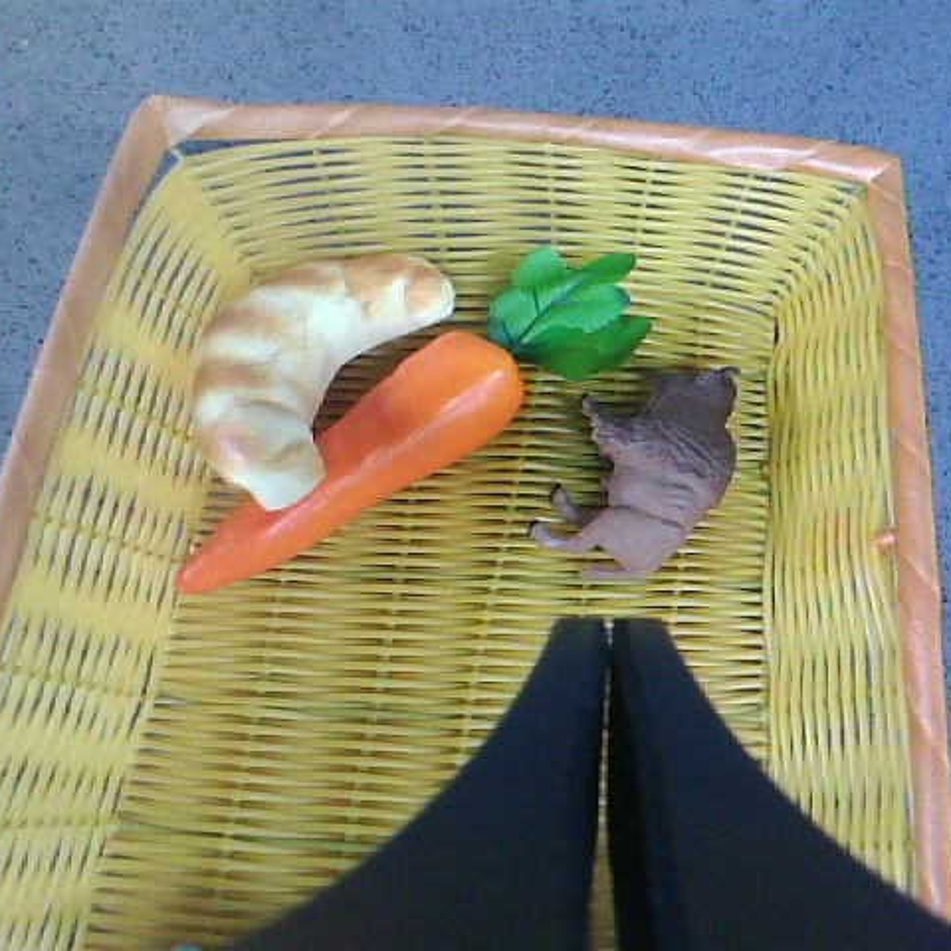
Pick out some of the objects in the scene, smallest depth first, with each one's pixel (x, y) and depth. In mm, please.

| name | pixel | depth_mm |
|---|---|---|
| toy croissant | [266, 363] | 335 |
| orange toy carrot | [456, 393] | 350 |

